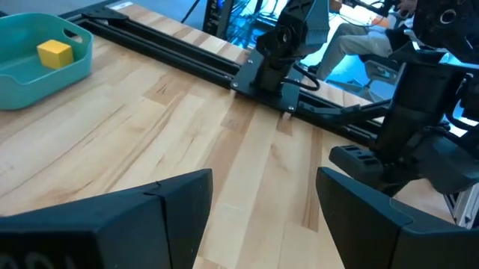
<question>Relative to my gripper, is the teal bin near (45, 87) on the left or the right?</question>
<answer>Left!</answer>
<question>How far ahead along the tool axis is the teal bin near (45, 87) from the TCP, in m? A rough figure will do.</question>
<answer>Approx. 0.22 m.</answer>
